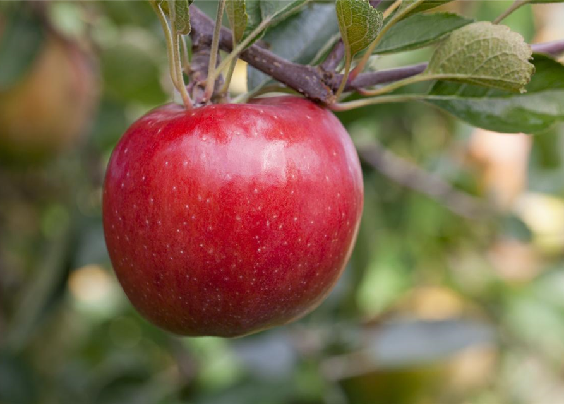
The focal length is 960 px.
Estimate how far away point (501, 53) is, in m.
0.29
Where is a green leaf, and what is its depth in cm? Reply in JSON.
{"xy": [483, 57], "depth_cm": 29.1}
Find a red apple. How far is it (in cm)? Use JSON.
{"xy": [232, 214], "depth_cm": 28.2}
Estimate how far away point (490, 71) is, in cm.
29.2
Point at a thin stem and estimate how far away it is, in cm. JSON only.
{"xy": [377, 101], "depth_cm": 31.9}
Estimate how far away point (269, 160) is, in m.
0.28
